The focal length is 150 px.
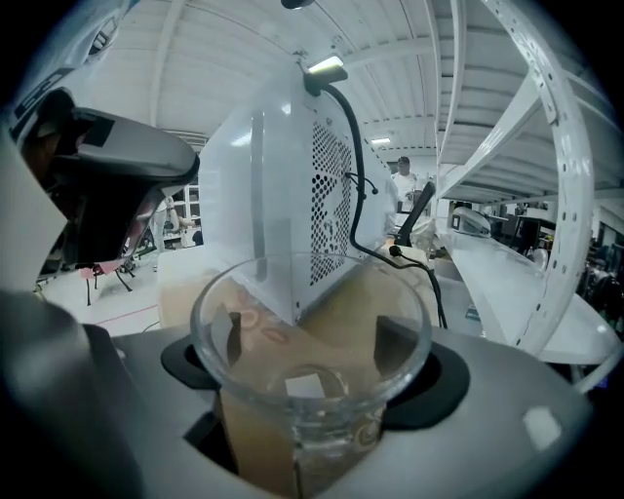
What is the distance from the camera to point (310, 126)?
101mm

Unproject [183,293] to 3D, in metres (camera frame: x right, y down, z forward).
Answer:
(-0.195, 0.073, 0.184)

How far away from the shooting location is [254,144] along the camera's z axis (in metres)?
0.123

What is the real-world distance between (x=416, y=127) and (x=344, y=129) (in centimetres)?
397.0

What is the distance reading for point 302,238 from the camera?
0.126 m

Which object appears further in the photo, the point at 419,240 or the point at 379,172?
the point at 419,240

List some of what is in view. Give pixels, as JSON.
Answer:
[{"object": "black power cable", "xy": [359, 174]}, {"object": "cup", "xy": [310, 321]}]

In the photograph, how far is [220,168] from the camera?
0.558 feet

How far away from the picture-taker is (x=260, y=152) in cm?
10.9

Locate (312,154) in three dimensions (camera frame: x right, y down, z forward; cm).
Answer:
(0.3, -7.6, 11.0)

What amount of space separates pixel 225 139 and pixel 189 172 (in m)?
0.128

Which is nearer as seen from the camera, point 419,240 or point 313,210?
point 313,210

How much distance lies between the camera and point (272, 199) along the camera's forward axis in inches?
4.45

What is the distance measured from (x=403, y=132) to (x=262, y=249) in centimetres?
457.7

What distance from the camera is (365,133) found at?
9.965ft

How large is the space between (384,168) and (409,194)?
1.904 meters

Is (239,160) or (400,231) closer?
(239,160)

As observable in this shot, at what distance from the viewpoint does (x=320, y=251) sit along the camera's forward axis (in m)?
0.132
